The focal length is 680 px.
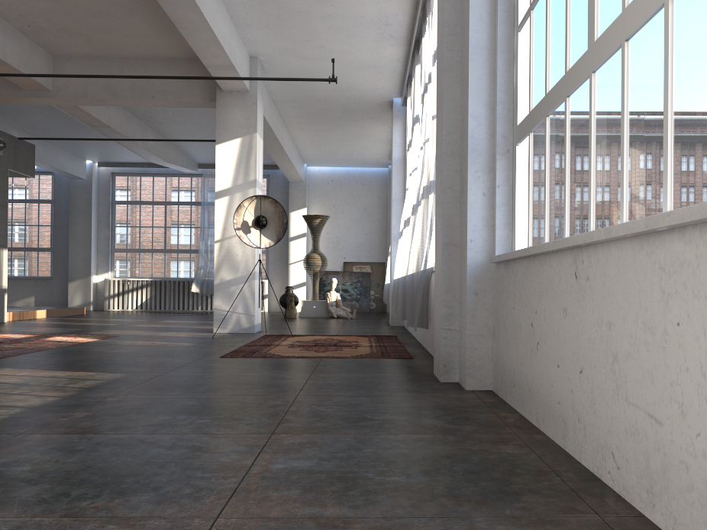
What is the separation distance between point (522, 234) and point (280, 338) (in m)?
5.14

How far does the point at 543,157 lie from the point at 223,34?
5.60m

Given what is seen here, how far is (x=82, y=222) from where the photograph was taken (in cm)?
1854

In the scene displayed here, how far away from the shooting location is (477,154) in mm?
4395

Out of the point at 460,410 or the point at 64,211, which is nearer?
the point at 460,410

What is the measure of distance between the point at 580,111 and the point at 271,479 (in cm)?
201

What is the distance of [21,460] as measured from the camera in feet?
8.47

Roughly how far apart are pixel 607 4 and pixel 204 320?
11.7 m

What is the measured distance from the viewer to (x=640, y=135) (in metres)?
2.29

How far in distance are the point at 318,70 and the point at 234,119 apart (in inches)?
61.9

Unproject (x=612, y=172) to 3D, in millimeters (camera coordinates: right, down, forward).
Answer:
(991, -352, 2543)

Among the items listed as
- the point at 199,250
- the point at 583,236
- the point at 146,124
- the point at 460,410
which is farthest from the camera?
the point at 199,250

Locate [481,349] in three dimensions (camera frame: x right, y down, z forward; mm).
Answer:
(834, 550, 4352)

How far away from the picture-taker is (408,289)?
670cm

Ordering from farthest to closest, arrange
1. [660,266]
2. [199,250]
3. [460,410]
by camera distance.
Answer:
[199,250] > [460,410] > [660,266]

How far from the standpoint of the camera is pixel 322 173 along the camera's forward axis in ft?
61.7

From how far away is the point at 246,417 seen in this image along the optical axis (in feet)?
11.2

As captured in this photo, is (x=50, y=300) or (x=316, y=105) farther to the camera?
(x=50, y=300)

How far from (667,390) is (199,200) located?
705 inches

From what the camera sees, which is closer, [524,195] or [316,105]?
[524,195]

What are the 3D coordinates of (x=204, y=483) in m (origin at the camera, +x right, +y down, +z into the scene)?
(-0.50, 0.73, 2.27)

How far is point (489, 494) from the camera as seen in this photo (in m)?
2.12

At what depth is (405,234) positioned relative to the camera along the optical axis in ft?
29.5
